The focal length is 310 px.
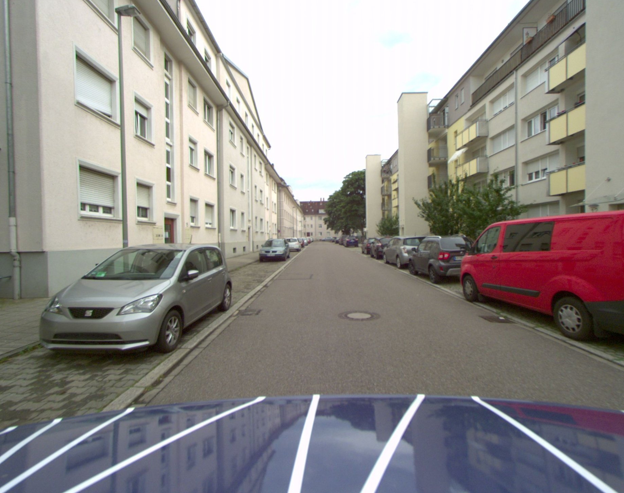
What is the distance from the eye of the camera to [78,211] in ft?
28.2

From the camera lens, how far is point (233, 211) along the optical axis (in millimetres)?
22553

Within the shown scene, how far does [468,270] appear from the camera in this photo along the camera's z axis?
7.52m

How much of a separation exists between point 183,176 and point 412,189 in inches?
936

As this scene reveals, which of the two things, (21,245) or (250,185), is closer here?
(21,245)

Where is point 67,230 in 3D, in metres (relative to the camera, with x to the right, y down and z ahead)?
(-6.34, -0.41, 8.10)

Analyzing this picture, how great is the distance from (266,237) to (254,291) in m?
25.9

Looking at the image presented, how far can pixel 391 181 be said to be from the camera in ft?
186

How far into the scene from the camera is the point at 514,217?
1807cm

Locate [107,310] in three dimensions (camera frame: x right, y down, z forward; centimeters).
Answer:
(-257, 80, 395)

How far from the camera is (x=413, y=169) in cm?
3170

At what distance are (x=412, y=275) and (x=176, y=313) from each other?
33.4 ft

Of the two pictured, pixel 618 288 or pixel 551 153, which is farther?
pixel 551 153

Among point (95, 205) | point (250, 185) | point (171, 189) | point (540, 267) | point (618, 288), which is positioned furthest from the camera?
point (250, 185)

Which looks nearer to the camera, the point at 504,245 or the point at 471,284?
the point at 504,245

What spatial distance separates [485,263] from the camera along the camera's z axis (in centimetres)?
679

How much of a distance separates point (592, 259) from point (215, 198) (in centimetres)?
1843

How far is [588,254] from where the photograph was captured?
4359mm

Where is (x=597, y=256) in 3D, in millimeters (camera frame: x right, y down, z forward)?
(3953, 141, 4233)

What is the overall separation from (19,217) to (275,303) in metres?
6.25

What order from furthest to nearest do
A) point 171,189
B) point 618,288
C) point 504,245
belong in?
point 171,189
point 504,245
point 618,288

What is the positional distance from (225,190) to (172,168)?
607cm

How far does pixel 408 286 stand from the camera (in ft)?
34.4
